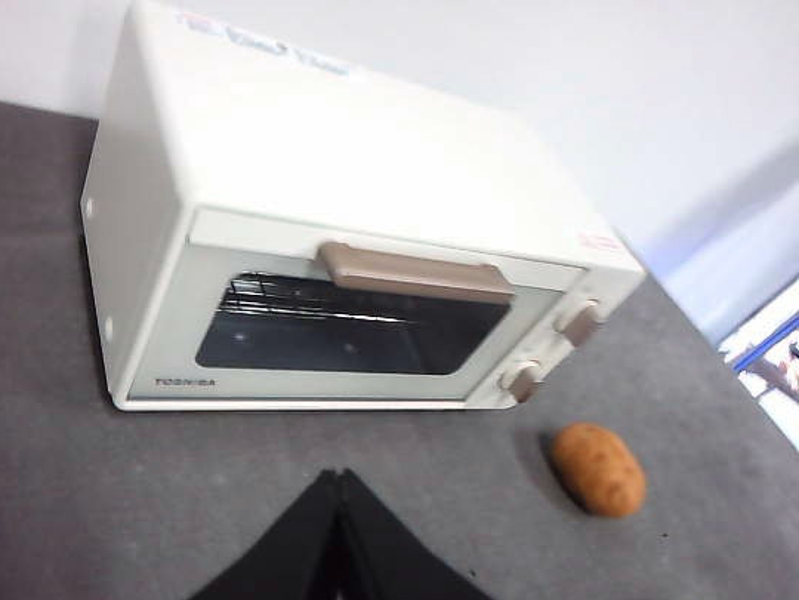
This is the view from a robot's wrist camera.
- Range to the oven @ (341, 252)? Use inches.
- 14.5 inches
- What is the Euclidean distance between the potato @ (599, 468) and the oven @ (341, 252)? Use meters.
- 0.349 meters
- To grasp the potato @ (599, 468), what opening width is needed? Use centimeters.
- 6.7 centimeters
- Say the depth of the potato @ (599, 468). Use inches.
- 23.0 inches
